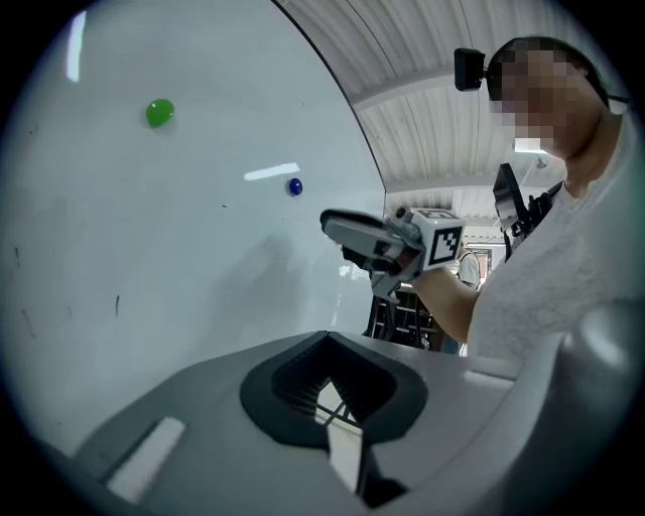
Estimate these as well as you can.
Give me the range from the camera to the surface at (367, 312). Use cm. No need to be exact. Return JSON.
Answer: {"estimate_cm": 78}
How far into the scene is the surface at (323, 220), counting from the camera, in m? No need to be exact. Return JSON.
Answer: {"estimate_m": 0.19}
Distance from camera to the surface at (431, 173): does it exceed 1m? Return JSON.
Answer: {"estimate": true}
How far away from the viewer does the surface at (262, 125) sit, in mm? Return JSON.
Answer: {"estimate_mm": 177}
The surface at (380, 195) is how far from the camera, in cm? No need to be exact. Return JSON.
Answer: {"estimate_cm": 83}
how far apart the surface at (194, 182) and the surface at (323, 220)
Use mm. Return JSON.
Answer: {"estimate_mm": 155}
